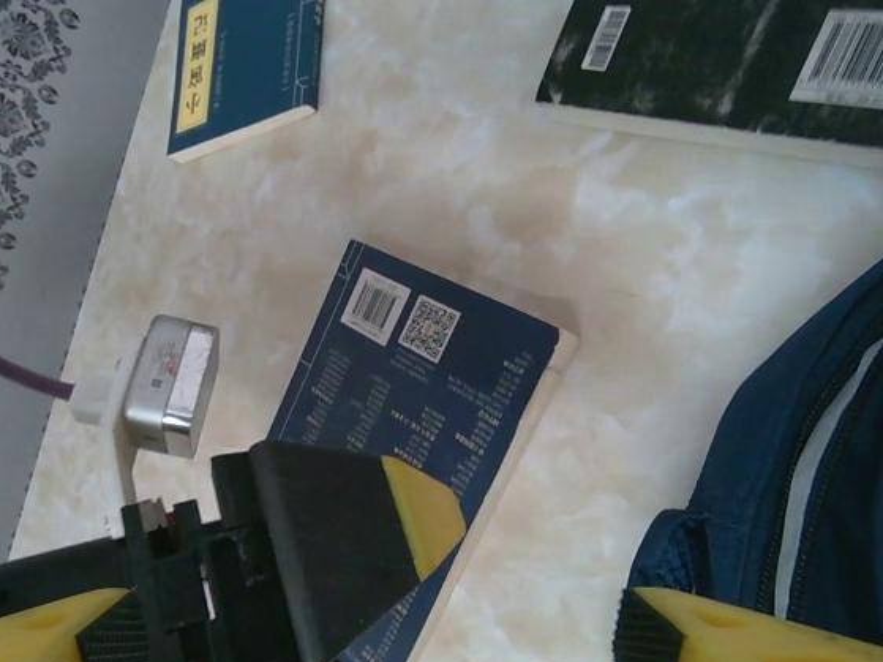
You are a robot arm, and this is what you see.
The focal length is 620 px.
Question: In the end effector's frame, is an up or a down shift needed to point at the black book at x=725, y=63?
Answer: In the gripper frame, pointing straight at the black book at x=725, y=63 requires the gripper to move up.

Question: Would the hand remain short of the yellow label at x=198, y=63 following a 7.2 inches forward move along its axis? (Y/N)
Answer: Y

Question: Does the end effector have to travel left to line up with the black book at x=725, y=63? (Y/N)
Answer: N

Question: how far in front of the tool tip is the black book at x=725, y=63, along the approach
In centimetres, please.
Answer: 17.5 centimetres in the pointing direction.

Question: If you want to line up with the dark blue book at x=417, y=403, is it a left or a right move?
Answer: Going by the photo, right.

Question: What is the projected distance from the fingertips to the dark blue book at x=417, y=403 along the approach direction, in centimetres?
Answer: 18.1 centimetres ahead.

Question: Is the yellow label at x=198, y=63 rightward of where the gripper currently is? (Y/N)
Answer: N

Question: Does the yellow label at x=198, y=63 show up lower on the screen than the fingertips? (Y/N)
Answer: N.

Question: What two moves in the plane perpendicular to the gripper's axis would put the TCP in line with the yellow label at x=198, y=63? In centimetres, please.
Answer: To line the gripper up with the yellow label at x=198, y=63 in its own frame, it should move 12.1 centimetres to the left and 8.7 centimetres up.

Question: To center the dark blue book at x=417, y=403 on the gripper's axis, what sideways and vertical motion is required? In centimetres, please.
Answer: Move 1.8 centimetres to the right and 5.7 centimetres down.

